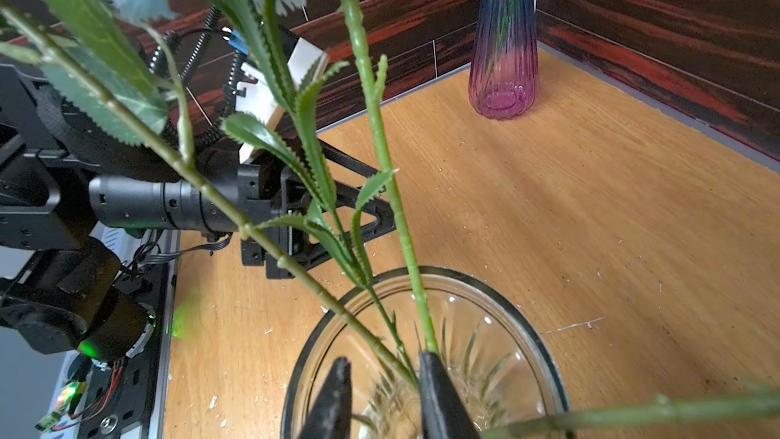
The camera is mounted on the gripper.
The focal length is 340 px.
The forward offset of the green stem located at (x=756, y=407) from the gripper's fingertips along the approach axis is four inches.
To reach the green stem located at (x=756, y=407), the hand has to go right.
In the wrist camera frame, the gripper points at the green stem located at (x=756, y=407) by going down.
